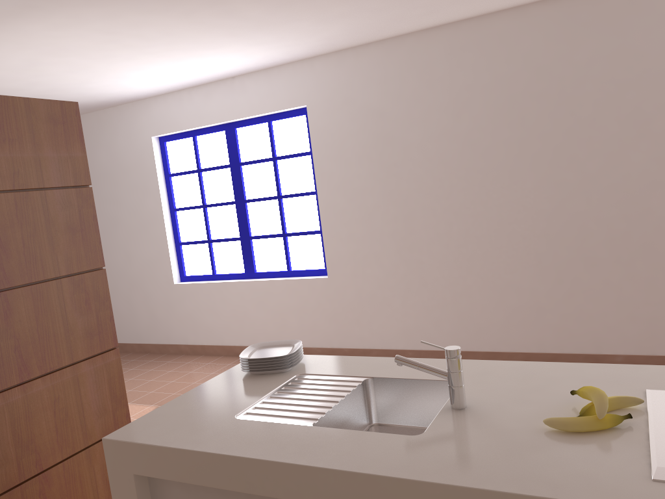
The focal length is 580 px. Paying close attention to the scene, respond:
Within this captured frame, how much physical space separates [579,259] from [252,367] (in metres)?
2.70

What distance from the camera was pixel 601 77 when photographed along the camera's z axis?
3704 mm

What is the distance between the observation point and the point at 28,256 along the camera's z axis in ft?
8.09

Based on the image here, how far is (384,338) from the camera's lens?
4688 millimetres

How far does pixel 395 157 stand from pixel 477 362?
8.77 ft

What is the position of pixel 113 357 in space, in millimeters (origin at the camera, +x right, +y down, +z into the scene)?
(-1074, 528, 2831)

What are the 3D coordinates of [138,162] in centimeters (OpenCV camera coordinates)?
(-189, -85, 562)

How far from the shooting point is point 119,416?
2842 mm

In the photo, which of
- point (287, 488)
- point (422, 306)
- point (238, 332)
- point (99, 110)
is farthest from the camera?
point (99, 110)

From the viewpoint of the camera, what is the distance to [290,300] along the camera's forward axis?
5.05 m

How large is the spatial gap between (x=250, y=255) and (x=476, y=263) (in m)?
2.10

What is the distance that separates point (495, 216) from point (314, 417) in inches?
112

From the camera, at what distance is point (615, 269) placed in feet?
12.6

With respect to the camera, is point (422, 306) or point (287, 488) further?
point (422, 306)

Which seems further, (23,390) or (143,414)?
(143,414)

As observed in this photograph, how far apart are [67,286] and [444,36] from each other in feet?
9.89

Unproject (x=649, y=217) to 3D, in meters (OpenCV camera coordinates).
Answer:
(2.03, -0.20, 3.70)

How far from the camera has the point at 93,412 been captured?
2.71 meters

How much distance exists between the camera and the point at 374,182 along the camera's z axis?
4.53 meters

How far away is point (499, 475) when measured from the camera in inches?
48.4

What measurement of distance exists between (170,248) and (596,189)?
12.5 feet

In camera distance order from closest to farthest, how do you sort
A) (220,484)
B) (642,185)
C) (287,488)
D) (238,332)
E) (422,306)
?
(287,488) < (220,484) < (642,185) < (422,306) < (238,332)

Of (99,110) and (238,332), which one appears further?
(99,110)
